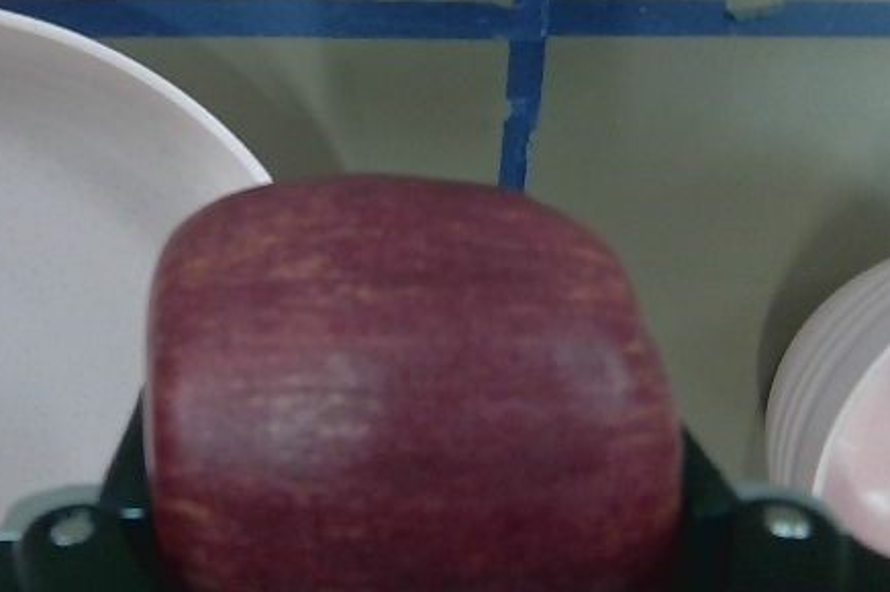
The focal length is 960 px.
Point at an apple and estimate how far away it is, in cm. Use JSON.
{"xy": [415, 427], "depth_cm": 10.6}
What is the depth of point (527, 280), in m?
0.12
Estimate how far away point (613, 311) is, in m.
0.12
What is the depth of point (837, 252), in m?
0.28
